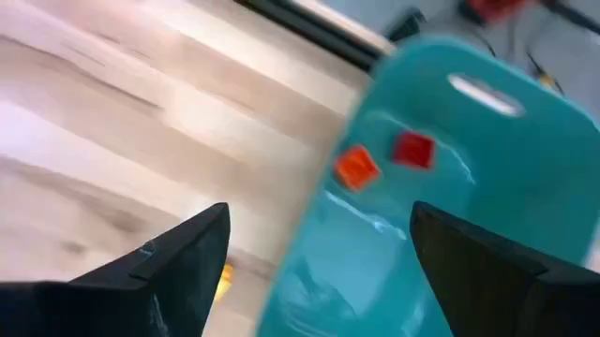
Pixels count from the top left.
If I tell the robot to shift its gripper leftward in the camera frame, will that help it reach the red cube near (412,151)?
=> no
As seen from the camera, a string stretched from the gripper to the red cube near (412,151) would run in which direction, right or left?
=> right
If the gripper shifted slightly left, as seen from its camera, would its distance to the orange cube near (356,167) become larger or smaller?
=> larger
